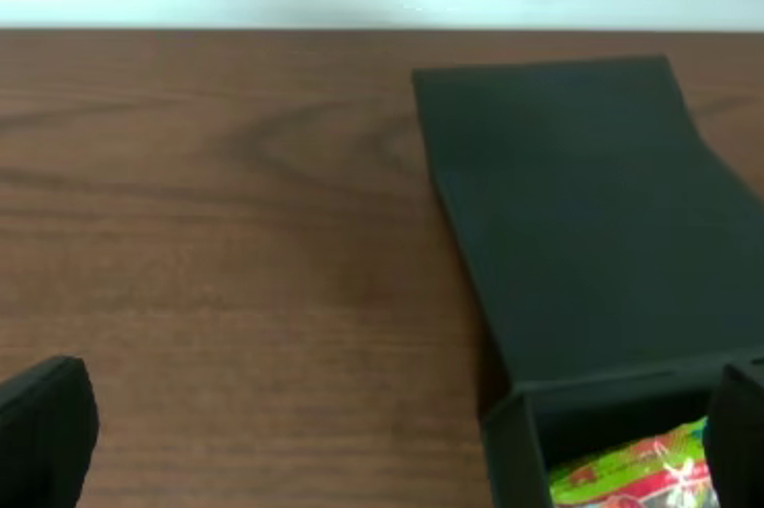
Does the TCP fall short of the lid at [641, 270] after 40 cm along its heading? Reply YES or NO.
NO

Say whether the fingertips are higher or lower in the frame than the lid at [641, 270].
Lower

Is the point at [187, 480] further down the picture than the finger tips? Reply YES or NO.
YES

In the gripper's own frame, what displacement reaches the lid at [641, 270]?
Right by 13.4 cm, then down by 14.3 cm, then forward by 23.0 cm

